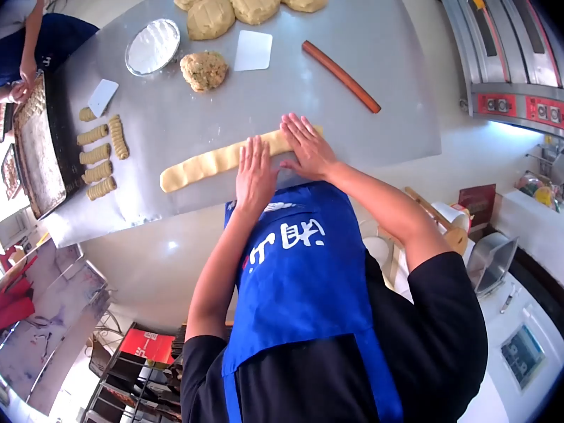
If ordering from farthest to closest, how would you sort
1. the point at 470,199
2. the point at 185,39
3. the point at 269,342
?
the point at 470,199, the point at 185,39, the point at 269,342

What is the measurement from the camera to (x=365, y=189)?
17.50 inches

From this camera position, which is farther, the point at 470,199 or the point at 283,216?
the point at 470,199

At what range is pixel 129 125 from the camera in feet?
1.749

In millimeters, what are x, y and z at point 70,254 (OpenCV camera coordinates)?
(-2117, 456, 1374)

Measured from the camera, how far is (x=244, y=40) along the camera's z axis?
1.481ft

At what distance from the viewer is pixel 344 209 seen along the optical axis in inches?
19.99

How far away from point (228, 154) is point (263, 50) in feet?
1.017

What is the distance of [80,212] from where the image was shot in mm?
605

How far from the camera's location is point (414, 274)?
0.863 ft

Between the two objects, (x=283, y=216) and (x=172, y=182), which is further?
(x=172, y=182)

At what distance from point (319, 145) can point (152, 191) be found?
52.4 cm

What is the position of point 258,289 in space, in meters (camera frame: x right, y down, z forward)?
(-0.037, 0.124, 0.328)

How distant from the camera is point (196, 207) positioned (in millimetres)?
643

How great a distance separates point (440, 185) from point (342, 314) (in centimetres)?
172.8

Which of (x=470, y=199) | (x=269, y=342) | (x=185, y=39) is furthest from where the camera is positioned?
(x=470, y=199)

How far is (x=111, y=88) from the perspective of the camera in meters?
0.462

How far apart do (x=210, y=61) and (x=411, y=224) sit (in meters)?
0.576

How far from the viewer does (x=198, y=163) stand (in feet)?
1.855

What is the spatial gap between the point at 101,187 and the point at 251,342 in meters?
0.730

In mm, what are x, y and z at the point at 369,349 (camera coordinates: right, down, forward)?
(91, 140, 177)

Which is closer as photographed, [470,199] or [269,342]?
[269,342]

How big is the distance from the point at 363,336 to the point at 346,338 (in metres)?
0.019
